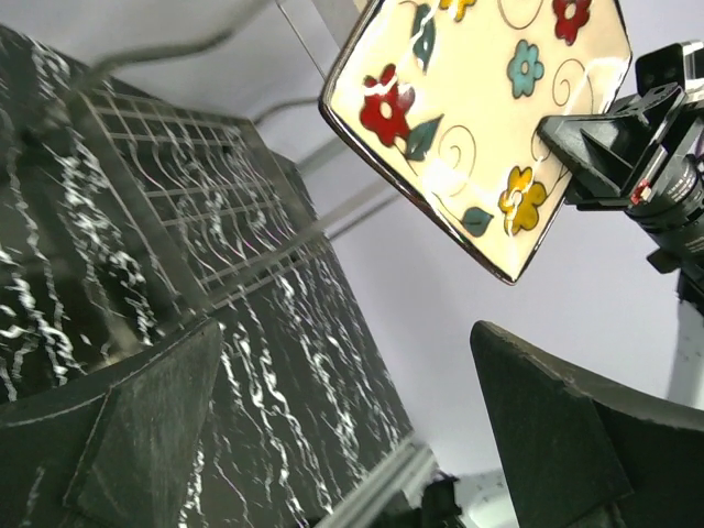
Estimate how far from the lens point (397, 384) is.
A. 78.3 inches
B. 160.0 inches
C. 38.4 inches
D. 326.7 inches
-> C
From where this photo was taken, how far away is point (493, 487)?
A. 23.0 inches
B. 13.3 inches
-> A
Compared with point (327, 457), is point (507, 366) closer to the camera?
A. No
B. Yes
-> B
